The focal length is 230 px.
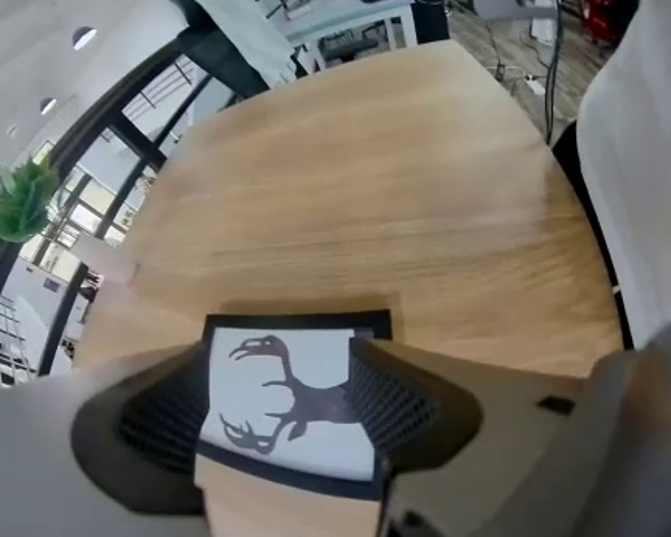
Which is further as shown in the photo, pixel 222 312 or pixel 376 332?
pixel 222 312

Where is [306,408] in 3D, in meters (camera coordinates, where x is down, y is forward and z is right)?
(0.123, 0.195, -0.020)

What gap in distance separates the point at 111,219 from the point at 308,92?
0.621 metres

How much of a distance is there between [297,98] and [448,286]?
1.517 ft

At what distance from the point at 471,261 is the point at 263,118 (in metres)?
0.469

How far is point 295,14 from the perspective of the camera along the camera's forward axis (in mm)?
925

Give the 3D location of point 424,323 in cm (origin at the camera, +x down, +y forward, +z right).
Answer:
(4.9, 21.0, 7.9)

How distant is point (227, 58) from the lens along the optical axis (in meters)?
0.512

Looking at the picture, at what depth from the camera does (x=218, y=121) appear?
1.628 ft

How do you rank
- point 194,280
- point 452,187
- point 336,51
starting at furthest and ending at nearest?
point 336,51 > point 194,280 > point 452,187

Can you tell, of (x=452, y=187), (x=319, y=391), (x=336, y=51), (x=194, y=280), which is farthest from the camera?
(x=336, y=51)

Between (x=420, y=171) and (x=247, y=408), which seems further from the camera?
(x=420, y=171)

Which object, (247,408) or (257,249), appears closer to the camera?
(247,408)

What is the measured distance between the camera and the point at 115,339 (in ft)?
0.974

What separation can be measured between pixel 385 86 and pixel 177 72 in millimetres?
5681

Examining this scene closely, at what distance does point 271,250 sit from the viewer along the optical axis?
281mm

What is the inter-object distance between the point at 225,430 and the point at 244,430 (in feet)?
0.070

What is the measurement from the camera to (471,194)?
0.238 metres

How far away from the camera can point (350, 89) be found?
0.374 m

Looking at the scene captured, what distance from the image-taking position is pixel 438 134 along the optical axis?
27.8cm

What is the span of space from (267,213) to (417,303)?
0.216 metres

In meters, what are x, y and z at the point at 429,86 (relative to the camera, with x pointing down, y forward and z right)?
(-0.289, 0.319, 0.173)

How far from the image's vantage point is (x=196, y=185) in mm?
396
